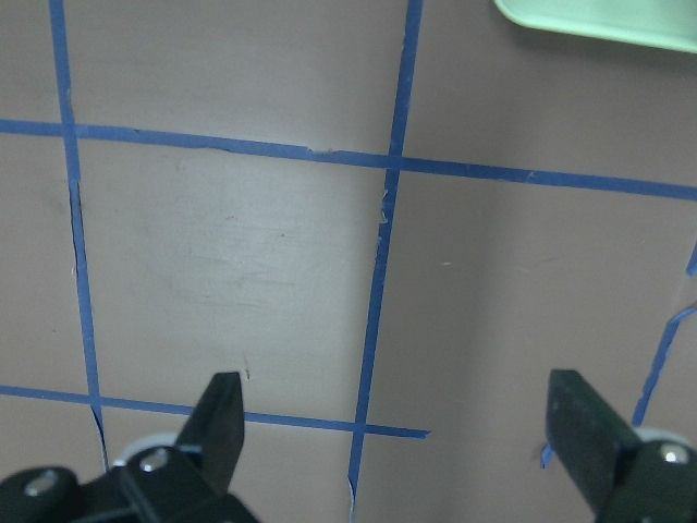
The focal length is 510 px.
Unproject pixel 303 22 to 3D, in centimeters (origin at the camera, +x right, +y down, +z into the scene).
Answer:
(-3.6, -15.9, 34.1)

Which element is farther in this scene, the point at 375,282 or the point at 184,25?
the point at 375,282

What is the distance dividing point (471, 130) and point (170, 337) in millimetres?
291

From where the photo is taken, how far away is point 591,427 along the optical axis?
0.381 feet

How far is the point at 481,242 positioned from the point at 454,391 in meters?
0.14

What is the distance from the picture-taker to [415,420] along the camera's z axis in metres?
0.45

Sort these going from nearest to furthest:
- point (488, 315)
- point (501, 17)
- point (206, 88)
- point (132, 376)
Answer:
point (501, 17), point (206, 88), point (488, 315), point (132, 376)

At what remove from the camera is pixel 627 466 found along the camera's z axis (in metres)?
0.10

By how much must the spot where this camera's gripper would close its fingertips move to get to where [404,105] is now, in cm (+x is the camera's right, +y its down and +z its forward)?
(2.2, -14.7, 19.7)

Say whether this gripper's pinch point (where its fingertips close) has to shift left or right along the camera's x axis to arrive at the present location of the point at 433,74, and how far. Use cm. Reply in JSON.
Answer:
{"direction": "right", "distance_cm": 4.1}

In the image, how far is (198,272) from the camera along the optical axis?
40.5 cm

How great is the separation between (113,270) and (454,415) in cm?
31.0

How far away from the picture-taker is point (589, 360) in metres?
0.42

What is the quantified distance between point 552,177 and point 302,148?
0.600 ft

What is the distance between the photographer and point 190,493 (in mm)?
86

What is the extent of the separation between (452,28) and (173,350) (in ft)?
1.08

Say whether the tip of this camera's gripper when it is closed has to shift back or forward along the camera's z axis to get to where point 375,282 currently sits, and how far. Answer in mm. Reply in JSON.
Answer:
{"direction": "forward", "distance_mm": 244}

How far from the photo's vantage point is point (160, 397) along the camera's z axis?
44.8cm

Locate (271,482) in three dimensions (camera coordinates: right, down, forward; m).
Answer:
(-0.080, 0.209, 0.478)

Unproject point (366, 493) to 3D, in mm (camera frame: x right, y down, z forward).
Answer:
(9, 220, 479)

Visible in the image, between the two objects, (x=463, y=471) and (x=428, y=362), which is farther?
(x=463, y=471)

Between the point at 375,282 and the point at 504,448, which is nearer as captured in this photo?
the point at 375,282

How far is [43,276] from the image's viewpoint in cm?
41.3

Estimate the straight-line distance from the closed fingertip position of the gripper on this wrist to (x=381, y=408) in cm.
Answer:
29.9

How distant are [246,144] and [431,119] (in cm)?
13.4

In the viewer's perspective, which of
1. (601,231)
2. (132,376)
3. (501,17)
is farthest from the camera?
(132,376)

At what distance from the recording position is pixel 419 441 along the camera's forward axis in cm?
45.6
